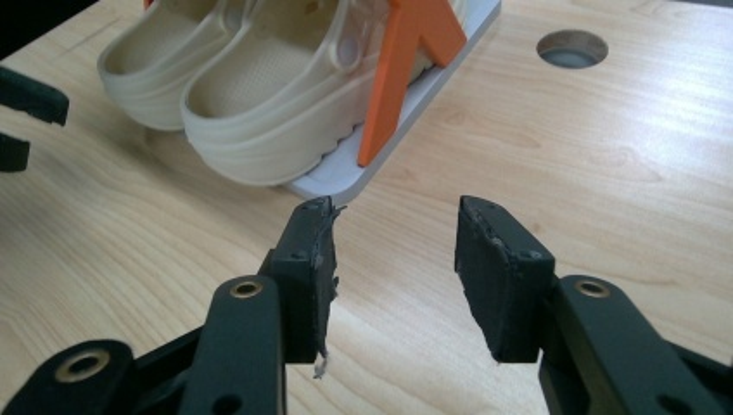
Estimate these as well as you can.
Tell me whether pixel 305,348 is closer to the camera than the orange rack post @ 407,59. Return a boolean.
True
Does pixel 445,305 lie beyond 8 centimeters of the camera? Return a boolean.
True
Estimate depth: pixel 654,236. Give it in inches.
Approximately 7.7 inches.
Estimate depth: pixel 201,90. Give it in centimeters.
Approximately 23.1 centimeters.
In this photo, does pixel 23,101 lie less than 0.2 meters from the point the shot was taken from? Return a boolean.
False
